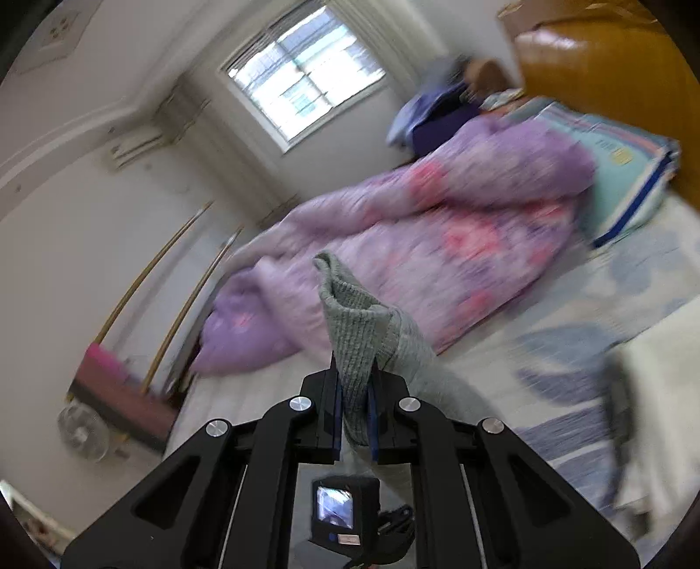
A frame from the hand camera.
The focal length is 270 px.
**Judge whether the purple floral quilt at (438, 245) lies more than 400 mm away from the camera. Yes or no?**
yes

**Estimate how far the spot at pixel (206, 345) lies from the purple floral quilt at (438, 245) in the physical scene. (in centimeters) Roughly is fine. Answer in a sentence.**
Measured point to point, the purple floral quilt at (438, 245) and the spot at pixel (206, 345) are 109 cm apart.

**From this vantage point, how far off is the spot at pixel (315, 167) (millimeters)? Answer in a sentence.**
From where the picture was taken, the spot at pixel (315, 167) is about 2773 mm away.

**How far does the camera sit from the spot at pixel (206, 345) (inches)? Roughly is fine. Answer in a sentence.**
The spot at pixel (206, 345) lies at roughly 44 in from the camera.

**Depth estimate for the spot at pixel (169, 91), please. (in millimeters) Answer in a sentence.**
The spot at pixel (169, 91) is at a depth of 1959 mm.

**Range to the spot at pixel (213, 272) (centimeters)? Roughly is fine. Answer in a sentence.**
Along the camera's viewing axis, the spot at pixel (213, 272) is 253 cm out.

